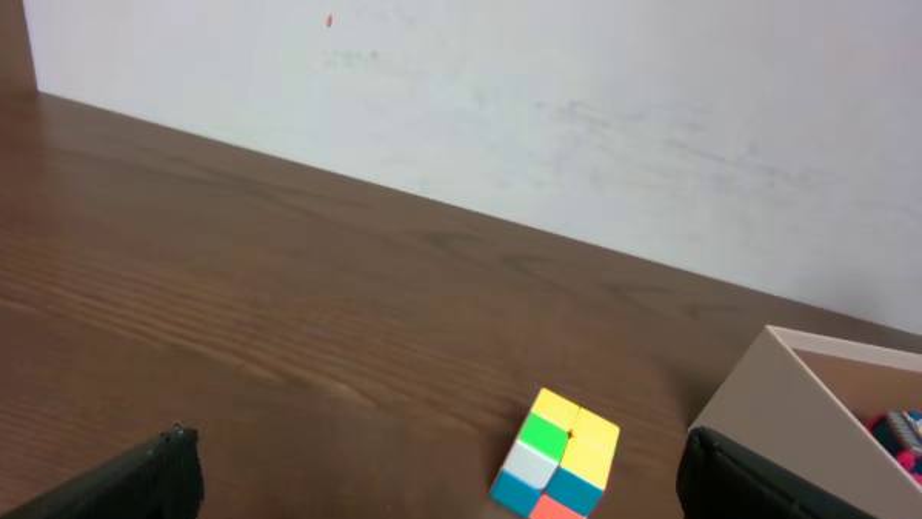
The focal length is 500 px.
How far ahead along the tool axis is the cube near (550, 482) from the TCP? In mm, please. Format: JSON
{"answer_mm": 116}

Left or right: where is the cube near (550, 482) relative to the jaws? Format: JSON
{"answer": "right"}

